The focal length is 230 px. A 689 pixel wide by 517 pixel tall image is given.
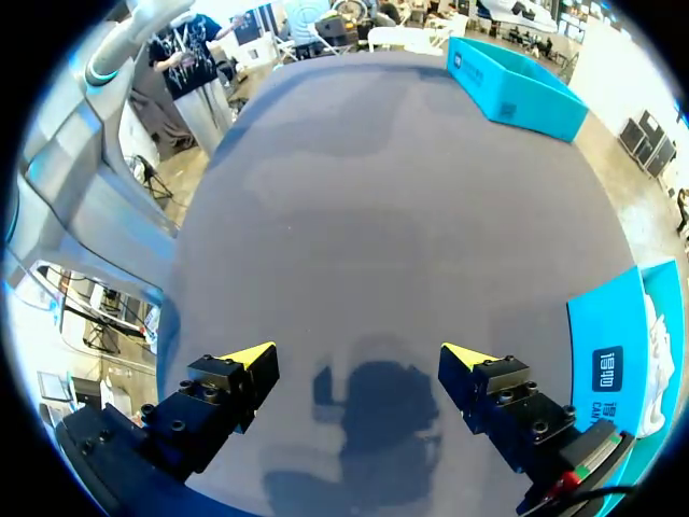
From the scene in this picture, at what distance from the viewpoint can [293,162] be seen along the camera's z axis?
0.36m

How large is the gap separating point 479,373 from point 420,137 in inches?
15.70

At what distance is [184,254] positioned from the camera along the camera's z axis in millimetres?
309

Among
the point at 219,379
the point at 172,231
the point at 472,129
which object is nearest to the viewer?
the point at 219,379

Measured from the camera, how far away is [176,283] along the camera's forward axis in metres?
0.29

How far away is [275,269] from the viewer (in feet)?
0.92

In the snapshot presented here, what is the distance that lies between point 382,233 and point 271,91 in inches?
24.98

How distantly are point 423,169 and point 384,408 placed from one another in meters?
0.33

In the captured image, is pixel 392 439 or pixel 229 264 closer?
pixel 392 439

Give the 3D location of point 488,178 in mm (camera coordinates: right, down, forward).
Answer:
(210, -142, 308)

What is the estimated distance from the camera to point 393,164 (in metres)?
0.33

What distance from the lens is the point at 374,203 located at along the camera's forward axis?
304mm

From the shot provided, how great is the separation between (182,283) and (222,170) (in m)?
0.24

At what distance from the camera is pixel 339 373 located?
0.23 metres

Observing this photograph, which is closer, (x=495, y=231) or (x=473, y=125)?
(x=495, y=231)

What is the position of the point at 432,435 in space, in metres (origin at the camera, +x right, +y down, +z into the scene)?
(0.080, 0.188, 0.188)

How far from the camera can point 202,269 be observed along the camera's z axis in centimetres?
29.3

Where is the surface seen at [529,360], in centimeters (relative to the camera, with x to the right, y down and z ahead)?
(21.0, 11.8, 20.4)

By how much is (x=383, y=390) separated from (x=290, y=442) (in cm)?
13.1

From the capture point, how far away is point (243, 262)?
29.0 centimetres

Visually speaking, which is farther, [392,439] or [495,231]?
[495,231]

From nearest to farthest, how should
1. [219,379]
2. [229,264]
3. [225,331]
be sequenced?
[219,379] < [225,331] < [229,264]

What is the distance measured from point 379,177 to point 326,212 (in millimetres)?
98
